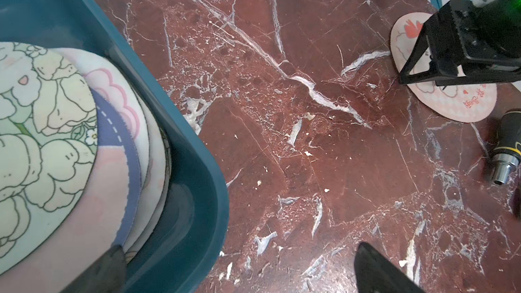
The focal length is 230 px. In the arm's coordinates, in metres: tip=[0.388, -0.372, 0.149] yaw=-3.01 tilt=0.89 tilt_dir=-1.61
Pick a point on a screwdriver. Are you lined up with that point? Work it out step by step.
Screwdriver: at (515, 127)
Going straight down, the gripper lands at: (220, 243)
Gap right in the picture ≈ 0.392 m
Gap up in the picture ≈ 0.123 m
Picture right, in the arm's axes = (cos(yaw), sin(yaw)) = (cos(-3.01), sin(-3.01)) = (-0.991, -0.131)
Picture up, in the arm's axes = (-sin(yaw), cos(yaw)) = (0.131, -0.991)
Move = gap right · picture right + gap up · picture up = 0.392 · (-0.991, -0.131) + 0.123 · (0.131, -0.991) = (-0.372, -0.173) m
Target = tip + move = (0.388, -0.372) + (-0.372, -0.173) = (0.016, -0.545) m
Distance to move = √((-0.372)² + (-0.173)²) = 0.410 m
Lined up (within 0.02 m)? 0.410 ≥ 0.02, so no
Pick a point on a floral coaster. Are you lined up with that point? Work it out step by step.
Floral coaster: at (4, 117)
Going straight down, the gripper lands at: (220, 243)
Gap right in the picture ≈ -0.165 m
Gap up in the picture ≈ 0.080 m
Picture right, in the arm's axes = (cos(yaw), sin(yaw)) = (cos(-3.01), sin(-3.01)) = (-0.991, -0.131)
Picture up, in the arm's axes = (-sin(yaw), cos(yaw)) = (0.131, -0.991)
Move = gap right · picture right + gap up · picture up = -0.165 · (-0.991, -0.131) + 0.080 · (0.131, -0.991) = (0.174, -0.058) m
Target = tip + move = (0.388, -0.372) + (0.174, -0.058) = (0.562, -0.430) m
Distance to move = √(0.174² + (-0.058)²) = 0.183 m
Lined up (within 0.02 m)? 0.183 ≥ 0.02, so no
